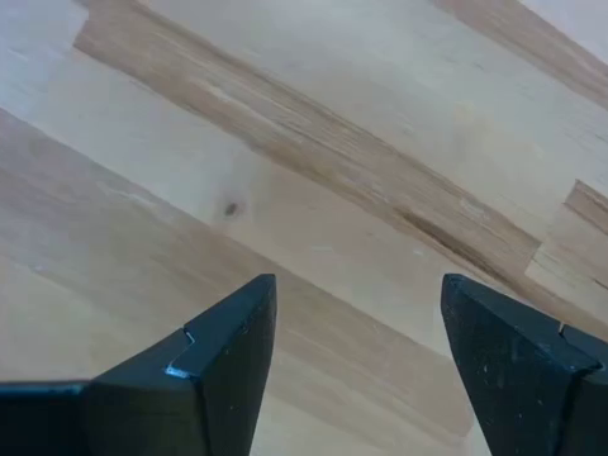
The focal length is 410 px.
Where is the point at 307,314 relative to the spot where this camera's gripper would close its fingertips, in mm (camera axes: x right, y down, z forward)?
(-16, 14, 46)

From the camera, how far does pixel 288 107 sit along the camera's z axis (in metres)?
0.149

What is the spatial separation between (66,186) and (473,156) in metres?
0.147

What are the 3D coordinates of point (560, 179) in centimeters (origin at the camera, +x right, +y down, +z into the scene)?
(10.1, -1.9, 15.6)

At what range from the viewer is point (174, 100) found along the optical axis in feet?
0.482

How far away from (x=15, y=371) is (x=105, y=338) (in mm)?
32

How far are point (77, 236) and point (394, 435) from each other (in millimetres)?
139

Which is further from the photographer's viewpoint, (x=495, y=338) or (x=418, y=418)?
(x=418, y=418)

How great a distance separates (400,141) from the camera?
5.97 inches

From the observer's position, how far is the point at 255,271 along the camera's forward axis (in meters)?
0.152

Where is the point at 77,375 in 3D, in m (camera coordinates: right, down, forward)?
(-0.080, 0.053, 0.152)

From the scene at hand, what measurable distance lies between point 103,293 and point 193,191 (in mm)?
48

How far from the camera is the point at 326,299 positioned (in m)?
0.154

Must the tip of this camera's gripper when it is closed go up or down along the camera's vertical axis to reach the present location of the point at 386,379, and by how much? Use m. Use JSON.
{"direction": "down", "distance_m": 0.040}

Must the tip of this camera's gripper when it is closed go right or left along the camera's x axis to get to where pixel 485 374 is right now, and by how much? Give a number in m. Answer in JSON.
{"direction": "right", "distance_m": 0.019}

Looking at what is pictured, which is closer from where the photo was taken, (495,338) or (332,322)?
(495,338)

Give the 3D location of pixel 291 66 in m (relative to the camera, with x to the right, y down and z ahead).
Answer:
(-0.004, -0.058, 0.148)

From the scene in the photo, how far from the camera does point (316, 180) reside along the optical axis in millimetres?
151

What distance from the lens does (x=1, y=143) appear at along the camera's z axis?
14.5 cm

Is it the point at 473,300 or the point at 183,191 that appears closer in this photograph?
the point at 473,300

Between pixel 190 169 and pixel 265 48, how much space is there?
0.050 m

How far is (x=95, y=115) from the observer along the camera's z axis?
5.75 inches

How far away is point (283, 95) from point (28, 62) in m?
0.086

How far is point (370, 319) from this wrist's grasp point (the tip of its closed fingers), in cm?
5.1

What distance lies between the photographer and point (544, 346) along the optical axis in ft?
0.209
